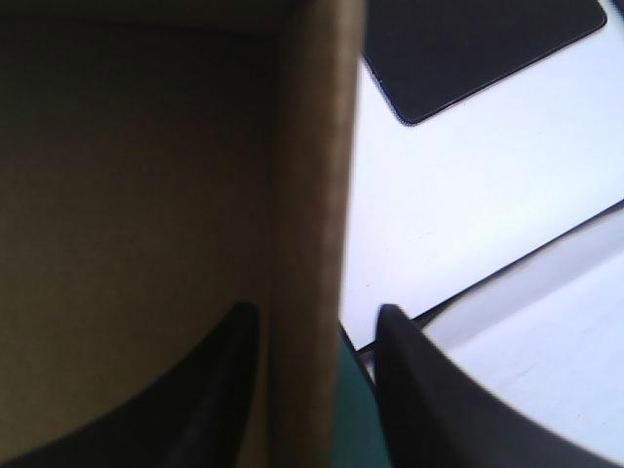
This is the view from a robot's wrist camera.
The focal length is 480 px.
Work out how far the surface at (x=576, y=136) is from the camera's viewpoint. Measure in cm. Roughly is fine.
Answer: 44
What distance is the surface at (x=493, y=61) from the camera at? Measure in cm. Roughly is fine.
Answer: 45
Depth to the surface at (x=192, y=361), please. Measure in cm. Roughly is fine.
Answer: 9
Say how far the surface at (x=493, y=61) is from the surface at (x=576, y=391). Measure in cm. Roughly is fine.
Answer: 29
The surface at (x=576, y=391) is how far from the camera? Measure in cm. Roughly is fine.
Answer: 38
